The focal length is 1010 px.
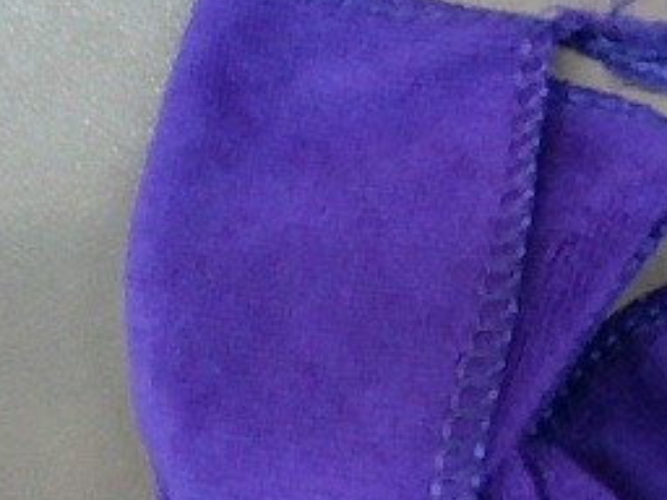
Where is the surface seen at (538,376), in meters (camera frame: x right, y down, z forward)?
(0.026, 0.016, 0.126)

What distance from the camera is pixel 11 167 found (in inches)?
6.57

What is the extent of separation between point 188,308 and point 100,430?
0.047 m

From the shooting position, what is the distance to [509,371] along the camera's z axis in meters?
0.125

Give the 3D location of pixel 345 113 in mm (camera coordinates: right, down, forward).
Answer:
(2, -18, 138)

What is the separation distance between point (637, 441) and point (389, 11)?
2.79 inches

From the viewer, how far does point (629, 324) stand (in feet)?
0.465

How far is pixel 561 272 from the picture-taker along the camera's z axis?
0.128 meters

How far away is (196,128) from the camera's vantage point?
14.1 cm

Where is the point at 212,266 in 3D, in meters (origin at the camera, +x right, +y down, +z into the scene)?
(-0.015, 0.002, 0.133)

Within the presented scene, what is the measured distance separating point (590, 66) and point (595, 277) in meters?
0.036

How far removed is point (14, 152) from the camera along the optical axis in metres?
0.167

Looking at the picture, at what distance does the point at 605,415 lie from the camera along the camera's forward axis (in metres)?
0.139

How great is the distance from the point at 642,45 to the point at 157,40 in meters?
0.073

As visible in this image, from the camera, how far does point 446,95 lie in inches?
5.33

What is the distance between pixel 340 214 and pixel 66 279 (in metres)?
0.056

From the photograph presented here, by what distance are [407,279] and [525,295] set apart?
0.049 feet

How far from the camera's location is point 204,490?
4.94 inches
